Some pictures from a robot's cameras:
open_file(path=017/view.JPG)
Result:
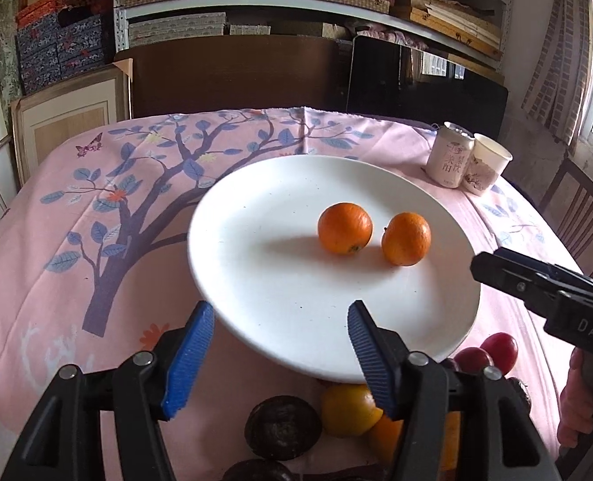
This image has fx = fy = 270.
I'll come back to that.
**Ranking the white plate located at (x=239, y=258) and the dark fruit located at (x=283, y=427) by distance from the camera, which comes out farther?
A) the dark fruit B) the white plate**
B

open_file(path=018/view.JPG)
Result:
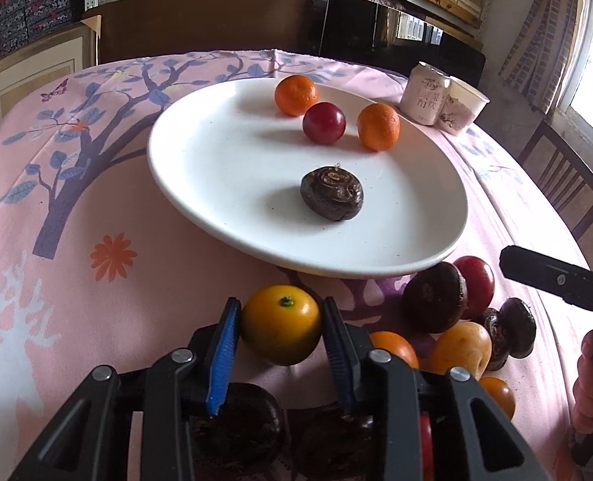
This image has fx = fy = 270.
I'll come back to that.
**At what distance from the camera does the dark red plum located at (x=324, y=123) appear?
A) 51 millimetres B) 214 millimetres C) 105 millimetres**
B

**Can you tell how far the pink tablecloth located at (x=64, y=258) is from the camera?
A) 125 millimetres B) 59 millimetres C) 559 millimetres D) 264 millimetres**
A

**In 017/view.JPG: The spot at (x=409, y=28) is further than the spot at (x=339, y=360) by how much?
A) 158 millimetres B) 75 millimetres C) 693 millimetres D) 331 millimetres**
C

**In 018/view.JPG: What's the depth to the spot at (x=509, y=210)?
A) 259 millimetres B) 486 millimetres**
A

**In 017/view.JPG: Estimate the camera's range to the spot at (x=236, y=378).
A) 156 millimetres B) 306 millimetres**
A

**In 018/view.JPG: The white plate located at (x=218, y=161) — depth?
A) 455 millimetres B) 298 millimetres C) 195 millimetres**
C

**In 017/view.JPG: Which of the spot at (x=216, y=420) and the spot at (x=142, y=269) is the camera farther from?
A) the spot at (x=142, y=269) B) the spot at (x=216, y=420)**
A

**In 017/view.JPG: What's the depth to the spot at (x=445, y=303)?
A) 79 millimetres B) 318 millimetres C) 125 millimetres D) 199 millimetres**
D

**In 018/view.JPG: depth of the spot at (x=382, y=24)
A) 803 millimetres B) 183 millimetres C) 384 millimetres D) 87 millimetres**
A

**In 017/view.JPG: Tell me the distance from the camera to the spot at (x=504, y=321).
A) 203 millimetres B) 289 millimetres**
A

